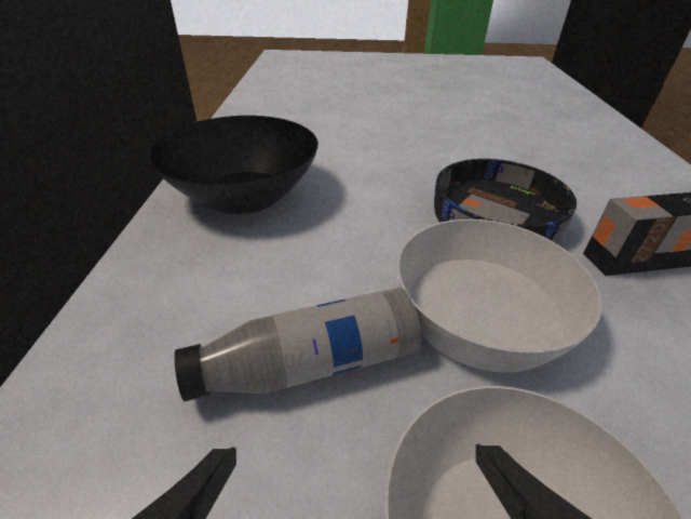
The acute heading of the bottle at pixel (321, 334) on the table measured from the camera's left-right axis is 18°.
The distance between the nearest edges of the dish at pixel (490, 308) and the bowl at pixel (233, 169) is 5 inches.
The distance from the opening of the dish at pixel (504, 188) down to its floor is 1 inch.
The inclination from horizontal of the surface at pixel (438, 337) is 72°.
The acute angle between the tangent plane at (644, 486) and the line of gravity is 9°.
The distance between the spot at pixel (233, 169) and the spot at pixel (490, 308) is 12 inches.
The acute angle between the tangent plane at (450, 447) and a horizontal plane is 48°.
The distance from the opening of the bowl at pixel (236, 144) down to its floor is 2 inches.
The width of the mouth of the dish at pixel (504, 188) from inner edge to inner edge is 5 inches.
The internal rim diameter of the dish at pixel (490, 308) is 5 inches.
